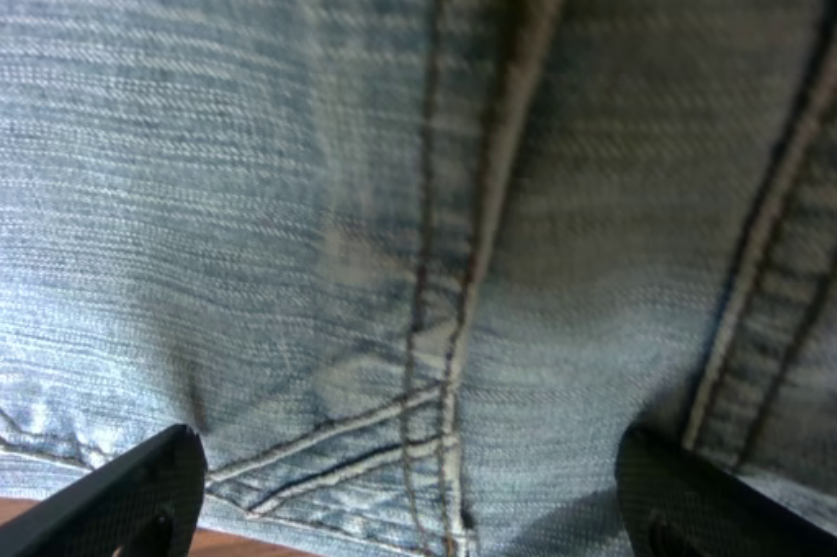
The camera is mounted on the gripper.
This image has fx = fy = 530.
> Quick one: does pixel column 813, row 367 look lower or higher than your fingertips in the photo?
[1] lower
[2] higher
[2]
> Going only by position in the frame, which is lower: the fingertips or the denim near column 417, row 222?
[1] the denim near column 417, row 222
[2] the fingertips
[2]
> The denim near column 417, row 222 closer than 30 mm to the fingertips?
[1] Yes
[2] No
[2]
